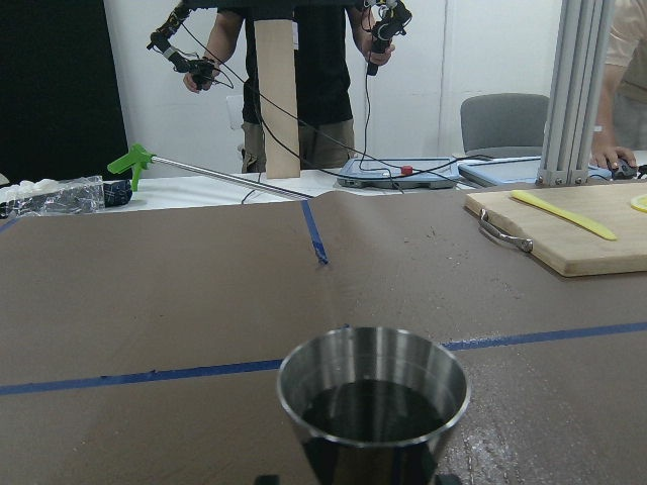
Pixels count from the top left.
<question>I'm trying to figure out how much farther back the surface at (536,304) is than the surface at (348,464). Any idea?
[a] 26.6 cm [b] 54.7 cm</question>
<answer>[a]</answer>
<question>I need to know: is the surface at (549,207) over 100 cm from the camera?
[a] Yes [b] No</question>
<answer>[b]</answer>
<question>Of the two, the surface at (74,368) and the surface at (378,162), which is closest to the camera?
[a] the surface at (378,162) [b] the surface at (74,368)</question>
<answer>[b]</answer>
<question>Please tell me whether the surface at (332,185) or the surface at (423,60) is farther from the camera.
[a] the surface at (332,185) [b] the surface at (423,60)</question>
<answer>[b]</answer>
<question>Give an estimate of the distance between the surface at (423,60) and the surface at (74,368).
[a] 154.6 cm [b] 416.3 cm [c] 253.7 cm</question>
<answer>[c]</answer>
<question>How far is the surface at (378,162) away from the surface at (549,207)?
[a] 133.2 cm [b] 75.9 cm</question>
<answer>[b]</answer>
